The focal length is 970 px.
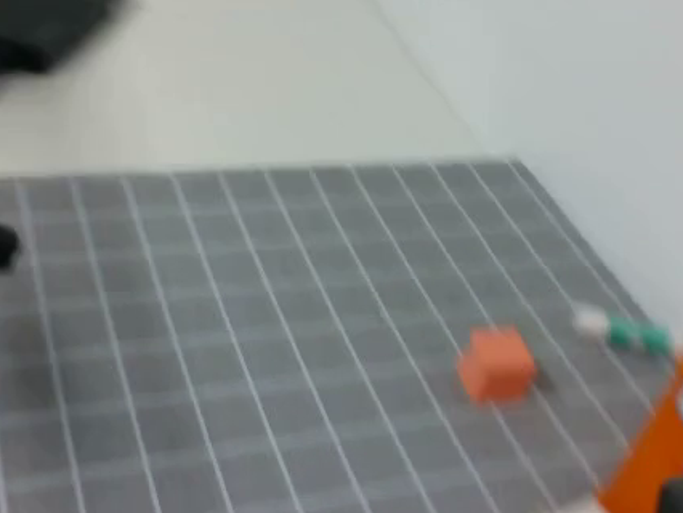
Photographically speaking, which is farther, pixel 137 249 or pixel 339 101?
pixel 339 101

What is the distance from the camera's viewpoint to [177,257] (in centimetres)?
69.4

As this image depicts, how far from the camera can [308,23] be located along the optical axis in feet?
3.368

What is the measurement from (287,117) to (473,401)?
35.1 centimetres

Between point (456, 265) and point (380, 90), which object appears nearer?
point (456, 265)

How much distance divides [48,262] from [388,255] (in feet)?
0.812

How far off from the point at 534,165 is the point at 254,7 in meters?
0.356

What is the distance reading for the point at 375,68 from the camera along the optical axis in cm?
98.0

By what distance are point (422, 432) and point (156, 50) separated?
1.606ft

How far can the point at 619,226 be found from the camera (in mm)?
786

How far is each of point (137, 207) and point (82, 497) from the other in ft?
0.873

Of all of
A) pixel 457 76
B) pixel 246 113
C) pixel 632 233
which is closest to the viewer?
pixel 632 233

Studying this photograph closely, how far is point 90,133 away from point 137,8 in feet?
0.767

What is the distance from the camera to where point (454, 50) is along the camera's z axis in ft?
3.179

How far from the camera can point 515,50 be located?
883mm

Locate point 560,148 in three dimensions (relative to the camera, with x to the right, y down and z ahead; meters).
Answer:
(0.188, -0.093, 0.842)

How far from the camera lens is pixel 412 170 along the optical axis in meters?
0.839

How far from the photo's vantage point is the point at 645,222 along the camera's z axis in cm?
75.9

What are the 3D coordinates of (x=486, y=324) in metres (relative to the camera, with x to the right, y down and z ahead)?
(0.105, 0.049, 0.699)

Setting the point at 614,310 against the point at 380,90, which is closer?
the point at 614,310

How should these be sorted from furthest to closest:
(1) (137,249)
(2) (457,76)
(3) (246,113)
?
1. (2) (457,76)
2. (3) (246,113)
3. (1) (137,249)

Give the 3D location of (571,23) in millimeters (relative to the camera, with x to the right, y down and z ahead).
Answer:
(189, -192, 811)

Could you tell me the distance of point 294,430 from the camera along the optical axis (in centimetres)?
58.8
